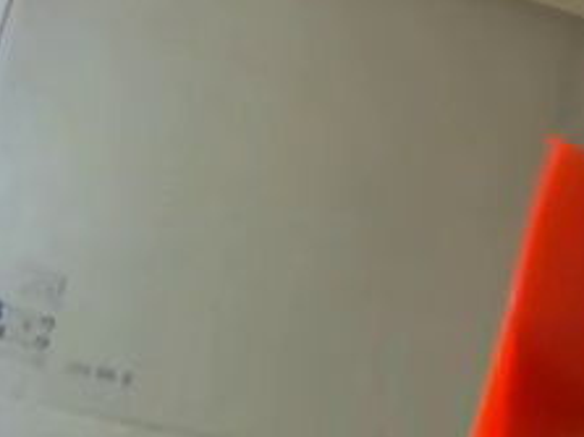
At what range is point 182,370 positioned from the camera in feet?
3.37

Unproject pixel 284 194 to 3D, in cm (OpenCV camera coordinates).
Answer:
(-0.4, -2.6, 101.7)

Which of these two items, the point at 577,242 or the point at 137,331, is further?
the point at 137,331

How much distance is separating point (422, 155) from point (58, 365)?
0.47m

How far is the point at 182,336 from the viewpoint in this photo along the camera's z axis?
102.4 cm

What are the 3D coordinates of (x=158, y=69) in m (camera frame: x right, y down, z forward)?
(-0.139, -0.163, 1.009)

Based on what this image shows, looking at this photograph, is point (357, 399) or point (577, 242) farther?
point (357, 399)

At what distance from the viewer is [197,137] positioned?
1.01 metres

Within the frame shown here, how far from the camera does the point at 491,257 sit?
102.2cm

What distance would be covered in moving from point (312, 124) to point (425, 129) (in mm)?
131

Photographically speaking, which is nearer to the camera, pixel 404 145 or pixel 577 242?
pixel 577 242

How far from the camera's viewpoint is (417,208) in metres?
1.02

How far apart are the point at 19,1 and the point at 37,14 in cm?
2.2

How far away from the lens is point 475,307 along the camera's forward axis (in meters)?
1.02

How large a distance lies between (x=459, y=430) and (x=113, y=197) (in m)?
0.49

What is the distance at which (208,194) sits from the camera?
3.336ft

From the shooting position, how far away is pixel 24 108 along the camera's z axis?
100.7 centimetres

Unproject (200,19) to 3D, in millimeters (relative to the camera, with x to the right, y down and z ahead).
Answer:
(-94, -219, 1006)

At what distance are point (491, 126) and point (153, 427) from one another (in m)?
0.53

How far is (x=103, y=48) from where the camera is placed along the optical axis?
1007 mm

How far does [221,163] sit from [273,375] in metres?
0.25
